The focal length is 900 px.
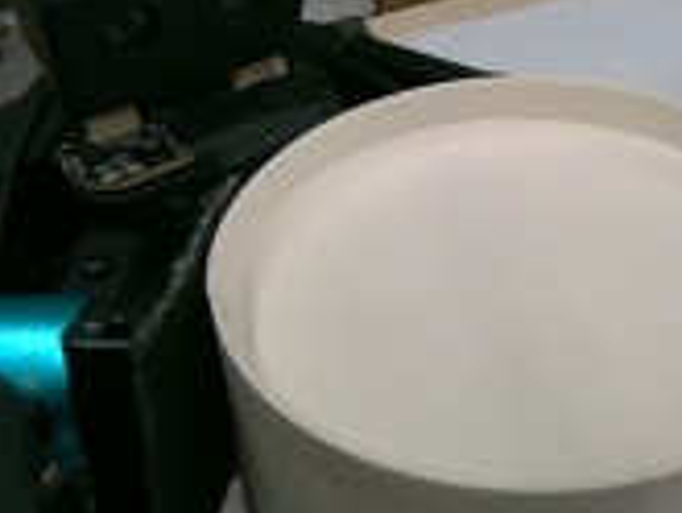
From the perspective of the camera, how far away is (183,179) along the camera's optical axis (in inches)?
6.01

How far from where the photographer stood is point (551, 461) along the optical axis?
0.065 m

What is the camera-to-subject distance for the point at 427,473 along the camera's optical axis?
0.061m

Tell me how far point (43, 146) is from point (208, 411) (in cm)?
8.8

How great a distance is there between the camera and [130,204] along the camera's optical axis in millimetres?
150

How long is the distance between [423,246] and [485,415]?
0.020 meters

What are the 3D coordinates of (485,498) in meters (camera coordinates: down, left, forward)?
(0.017, -0.010, 0.061)

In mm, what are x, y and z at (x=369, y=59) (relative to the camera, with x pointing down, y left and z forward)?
(-37, -6, 170)

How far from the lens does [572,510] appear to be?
0.060m

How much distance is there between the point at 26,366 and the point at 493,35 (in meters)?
0.420

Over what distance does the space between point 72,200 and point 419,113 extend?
83mm

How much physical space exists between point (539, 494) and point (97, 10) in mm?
108

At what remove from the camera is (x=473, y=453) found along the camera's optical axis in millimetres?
66

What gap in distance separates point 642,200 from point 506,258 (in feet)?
0.048

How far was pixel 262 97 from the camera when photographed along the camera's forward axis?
0.163 m

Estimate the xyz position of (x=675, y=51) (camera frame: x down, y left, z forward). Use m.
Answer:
(-0.098, -0.160, 0.416)

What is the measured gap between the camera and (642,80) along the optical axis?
0.397m

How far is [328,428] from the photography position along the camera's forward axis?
0.226 ft
